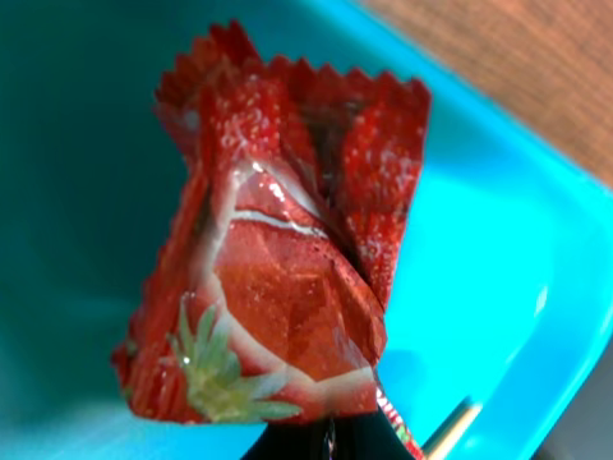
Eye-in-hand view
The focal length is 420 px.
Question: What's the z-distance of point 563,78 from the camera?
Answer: 0.10 meters from the camera.

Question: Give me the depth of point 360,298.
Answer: The depth is 0.07 meters.

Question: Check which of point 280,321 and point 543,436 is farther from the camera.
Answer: Point 543,436 is more distant.

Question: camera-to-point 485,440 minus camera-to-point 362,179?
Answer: About 0.06 meters.

